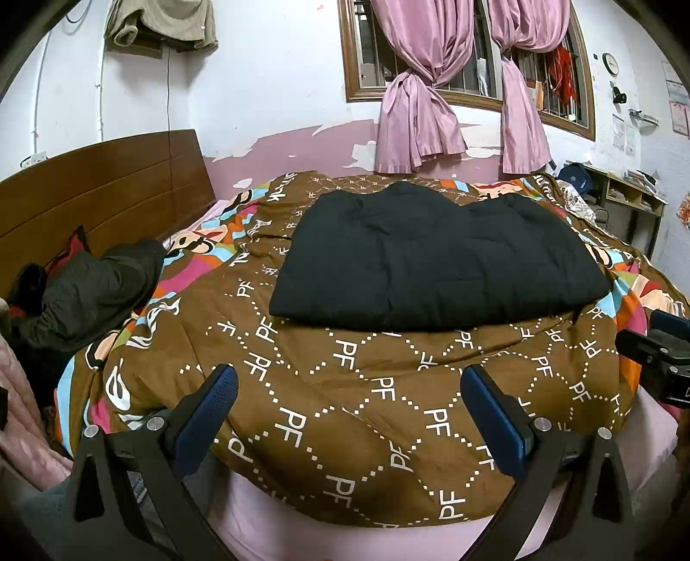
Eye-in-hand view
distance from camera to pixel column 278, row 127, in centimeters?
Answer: ~118.9 centimeters
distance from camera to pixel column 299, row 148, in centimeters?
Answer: ~125.7 centimeters
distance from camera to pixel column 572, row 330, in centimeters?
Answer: ~30.5 centimeters
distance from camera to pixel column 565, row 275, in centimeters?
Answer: ~30.4 centimeters
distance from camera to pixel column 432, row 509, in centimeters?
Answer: ~16.7 centimeters
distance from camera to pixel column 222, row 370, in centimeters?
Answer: ~9.9 centimeters
